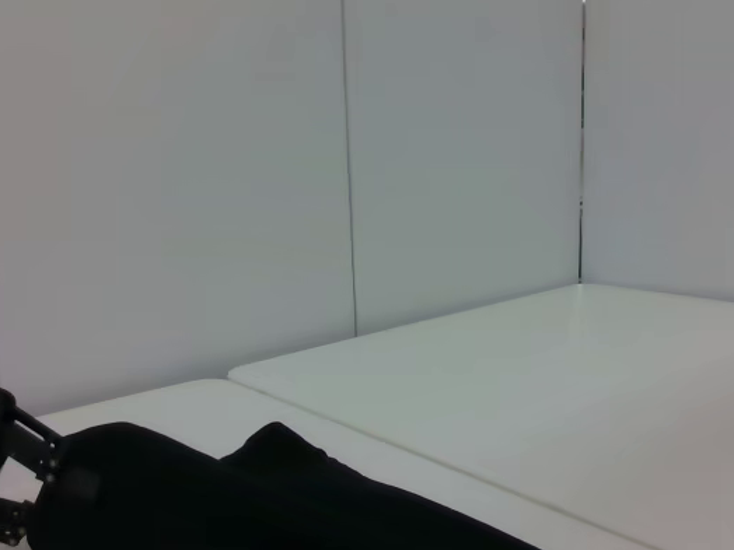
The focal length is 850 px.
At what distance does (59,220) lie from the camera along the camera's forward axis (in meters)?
0.759

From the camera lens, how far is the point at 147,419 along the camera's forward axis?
2.388ft

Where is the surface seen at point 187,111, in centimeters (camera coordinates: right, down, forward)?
(-17.5, -15.9, 82.0)

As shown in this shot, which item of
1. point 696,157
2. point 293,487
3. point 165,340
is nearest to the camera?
point 293,487

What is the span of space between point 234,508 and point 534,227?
754 millimetres

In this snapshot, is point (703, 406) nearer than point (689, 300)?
Yes

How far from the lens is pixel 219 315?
2.858ft

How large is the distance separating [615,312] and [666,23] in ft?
1.194

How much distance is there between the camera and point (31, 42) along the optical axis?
724 millimetres

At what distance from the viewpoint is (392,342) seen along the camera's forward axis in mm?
946

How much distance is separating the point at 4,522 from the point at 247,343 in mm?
409

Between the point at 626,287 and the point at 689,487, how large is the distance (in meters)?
0.648

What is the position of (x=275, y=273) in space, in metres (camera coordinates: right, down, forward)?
(-0.099, -0.001, 0.907)

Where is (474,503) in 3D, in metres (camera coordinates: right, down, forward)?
(0.067, 0.143, 0.536)

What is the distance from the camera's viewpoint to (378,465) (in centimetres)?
60.2

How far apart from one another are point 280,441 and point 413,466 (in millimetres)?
96

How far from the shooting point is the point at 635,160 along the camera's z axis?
3.685 ft

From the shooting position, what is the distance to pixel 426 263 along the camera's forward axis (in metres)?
1.039

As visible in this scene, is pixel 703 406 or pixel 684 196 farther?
pixel 684 196

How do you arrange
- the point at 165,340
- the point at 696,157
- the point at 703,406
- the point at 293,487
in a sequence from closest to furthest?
the point at 293,487
the point at 703,406
the point at 165,340
the point at 696,157

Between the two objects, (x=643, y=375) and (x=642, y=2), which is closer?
(x=643, y=375)

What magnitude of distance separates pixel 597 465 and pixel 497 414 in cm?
11.8

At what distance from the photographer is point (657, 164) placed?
1.102 m
